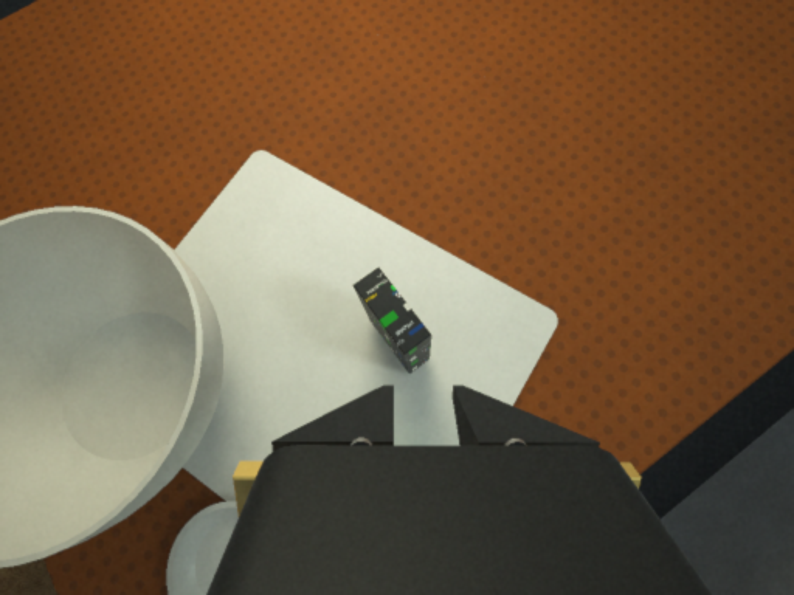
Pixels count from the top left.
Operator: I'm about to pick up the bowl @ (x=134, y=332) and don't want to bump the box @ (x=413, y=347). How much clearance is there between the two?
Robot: about 0.096 m
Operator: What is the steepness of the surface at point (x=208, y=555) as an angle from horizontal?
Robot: about 0 degrees
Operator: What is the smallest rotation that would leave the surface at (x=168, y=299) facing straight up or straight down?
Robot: about 50 degrees
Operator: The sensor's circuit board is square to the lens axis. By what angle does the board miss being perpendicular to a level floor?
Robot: about 73 degrees
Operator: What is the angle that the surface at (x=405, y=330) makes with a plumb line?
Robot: about 90 degrees
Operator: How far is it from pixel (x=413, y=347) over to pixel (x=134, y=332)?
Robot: about 0.266 m
